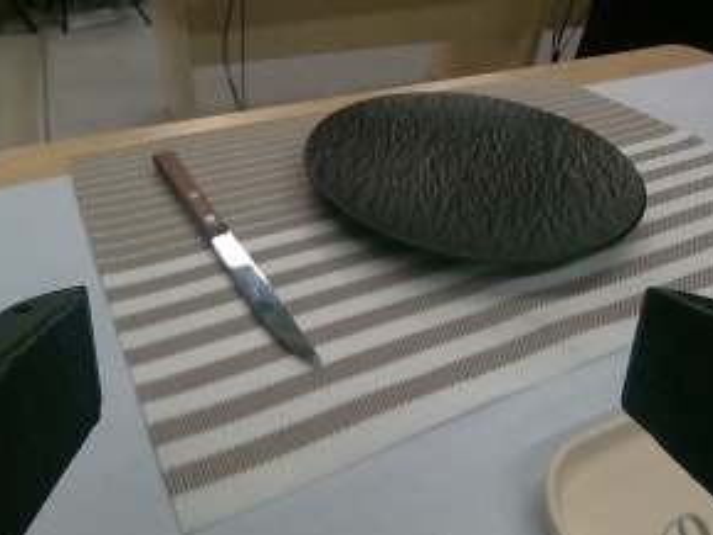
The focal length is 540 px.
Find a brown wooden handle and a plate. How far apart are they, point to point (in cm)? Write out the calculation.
Brown wooden handle: at (173, 171), depth ≈ 34.5 cm
Plate: at (472, 176), depth ≈ 35.4 cm
Gap in the image plane ≈ 19.5 cm
Depth gap = 35.4 - 34.5 = 0.9 cm
Total distance = √(gap in the image plane² + depth gap²) = √(19.5² + 0.9²) = 19.5 cm
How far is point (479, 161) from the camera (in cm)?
36.7
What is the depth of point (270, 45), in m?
1.52
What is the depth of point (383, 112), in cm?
39.8
